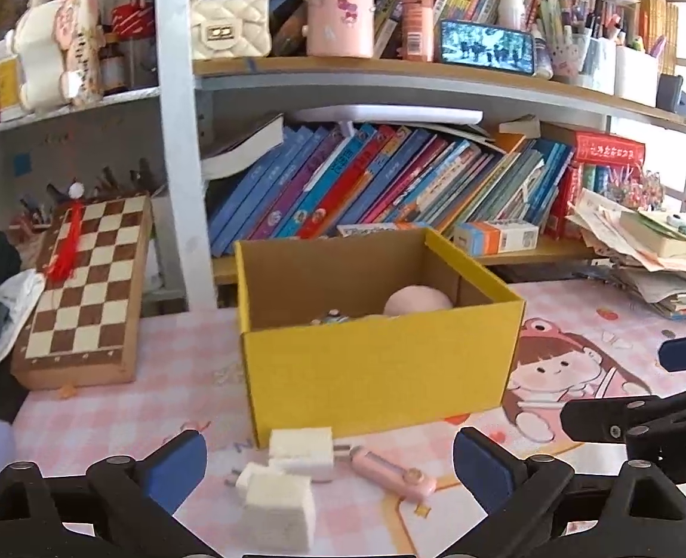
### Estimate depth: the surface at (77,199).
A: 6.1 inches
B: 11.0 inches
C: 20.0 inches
C

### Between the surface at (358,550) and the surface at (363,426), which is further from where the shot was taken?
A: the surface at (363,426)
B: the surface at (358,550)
A

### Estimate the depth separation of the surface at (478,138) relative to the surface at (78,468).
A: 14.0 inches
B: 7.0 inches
A

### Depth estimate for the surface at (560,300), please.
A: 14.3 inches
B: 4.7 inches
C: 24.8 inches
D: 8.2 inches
C

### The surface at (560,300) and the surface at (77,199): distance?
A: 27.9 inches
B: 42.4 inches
A

